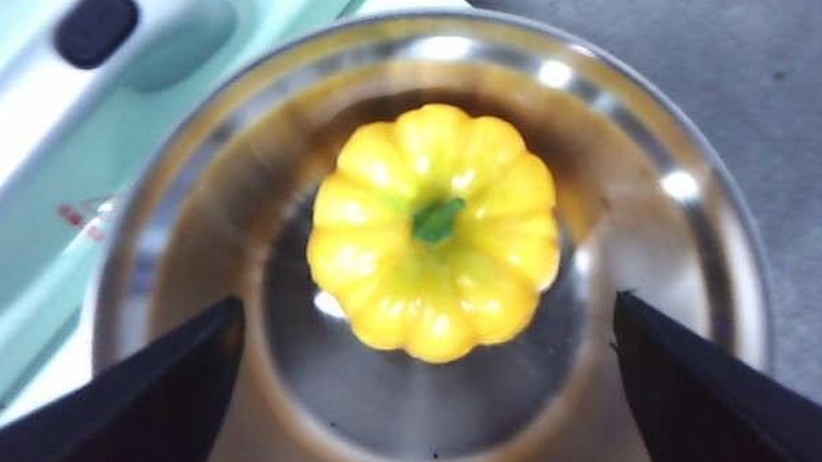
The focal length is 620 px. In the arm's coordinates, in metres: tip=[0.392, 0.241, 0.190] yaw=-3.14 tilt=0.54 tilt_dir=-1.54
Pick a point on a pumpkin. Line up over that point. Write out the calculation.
Pumpkin: at (433, 231)
Going straight down, the gripper lands at: (431, 301)
Error right in the picture ≈ 0.000 m
Error up in the picture ≈ 0.019 m
Picture right, in the arm's axes = (cos(yaw), sin(yaw)) = (cos(-3.14), sin(-3.14)) = (-1.000, -0.002)
Picture up, in the arm's axes = (-sin(yaw), cos(yaw)) = (0.002, -1.000)
Move = error right * picture right + error up * picture up = 0.000 * (-1.000, -0.002) + 0.019 * (0.002, -1.000) = (0.000, -0.019) m
Goal = tip + move = (0.392, 0.241) + (0.000, -0.019) = (0.392, 0.222) m
Length of the move = sqrt(0.000^2 + (-0.019)^2) = 0.019 m
Lined up before moving (within 0.02 m)? 0.019 < 0.02, so yes
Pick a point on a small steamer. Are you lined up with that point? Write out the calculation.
Small steamer: at (666, 195)
Going straight down, the gripper lands at: (431, 301)
Error right in the picture ≈ 0.056 m
Error up in the picture ≈ 0.028 m
Picture right, in the arm's axes = (cos(yaw), sin(yaw)) = (cos(-3.14), sin(-3.14)) = (-1.000, -0.002)
Picture up, in the arm's axes = (-sin(yaw), cos(yaw)) = (0.002, -1.000)
Move = error right * picture right + error up * picture up = 0.056 * (-1.000, -0.002) + 0.028 * (0.002, -1.000) = (-0.056, -0.028) m
Goal = tip + move = (0.392, 0.241) + (-0.056, -0.028) = (0.336, 0.213) m
Length of the move = sqrt((-0.056)^2 + (-0.028)^2) = 0.063 m
Lined up (within 0.02 m)? 0.063 >= 0.02, so no
